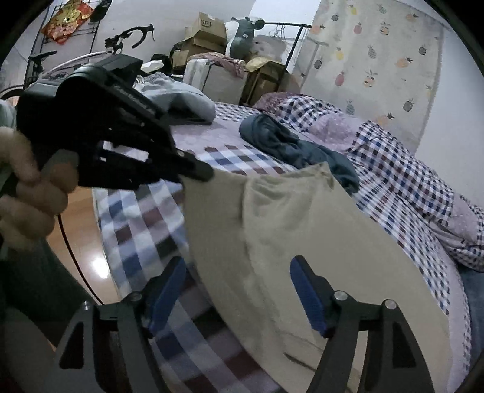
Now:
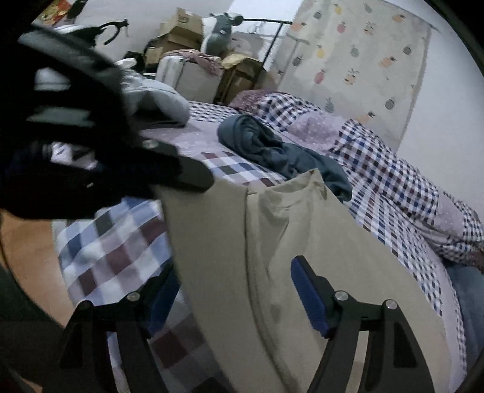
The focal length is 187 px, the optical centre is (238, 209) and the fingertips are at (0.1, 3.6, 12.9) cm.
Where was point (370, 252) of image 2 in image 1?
[375, 242]
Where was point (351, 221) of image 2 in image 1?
[356, 210]
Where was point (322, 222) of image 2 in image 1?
[327, 207]
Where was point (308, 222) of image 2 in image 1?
[312, 205]
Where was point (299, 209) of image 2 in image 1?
[304, 194]
